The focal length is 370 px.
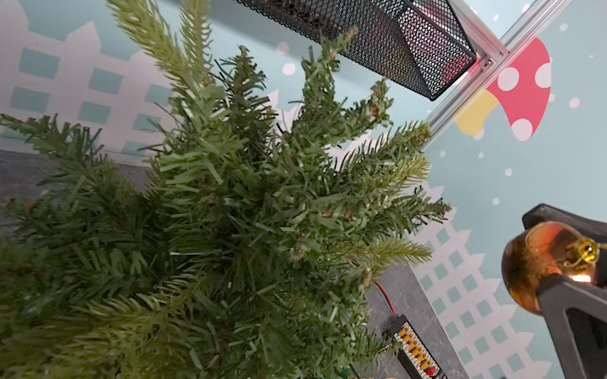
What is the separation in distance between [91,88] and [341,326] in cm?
48.8

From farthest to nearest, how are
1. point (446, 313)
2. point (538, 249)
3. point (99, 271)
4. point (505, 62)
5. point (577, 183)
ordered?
point (446, 313), point (505, 62), point (577, 183), point (99, 271), point (538, 249)

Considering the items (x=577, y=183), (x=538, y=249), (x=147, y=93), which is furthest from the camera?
(x=577, y=183)

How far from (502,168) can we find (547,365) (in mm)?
391

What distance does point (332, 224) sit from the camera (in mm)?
151

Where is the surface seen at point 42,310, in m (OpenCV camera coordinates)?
(-0.102, 0.047, 0.180)

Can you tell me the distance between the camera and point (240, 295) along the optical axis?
7.78 inches

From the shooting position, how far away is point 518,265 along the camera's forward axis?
0.170 metres

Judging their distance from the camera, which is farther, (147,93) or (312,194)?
(147,93)

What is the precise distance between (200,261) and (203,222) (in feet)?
0.090

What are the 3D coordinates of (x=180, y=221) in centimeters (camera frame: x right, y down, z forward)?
(-5.5, 1.5, 19.7)

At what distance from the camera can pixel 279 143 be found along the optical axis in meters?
0.193

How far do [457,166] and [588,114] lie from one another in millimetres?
285

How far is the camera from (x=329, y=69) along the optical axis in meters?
0.196

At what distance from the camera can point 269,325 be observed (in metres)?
0.178

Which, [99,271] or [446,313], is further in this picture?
[446,313]

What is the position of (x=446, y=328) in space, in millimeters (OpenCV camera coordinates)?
(336, 306, 808)

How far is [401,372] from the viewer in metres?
0.624

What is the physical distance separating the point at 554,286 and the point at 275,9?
0.286 metres

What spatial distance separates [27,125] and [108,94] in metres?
0.337

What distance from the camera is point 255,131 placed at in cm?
21.3

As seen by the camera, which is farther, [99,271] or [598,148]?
[598,148]

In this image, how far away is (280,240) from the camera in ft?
0.526
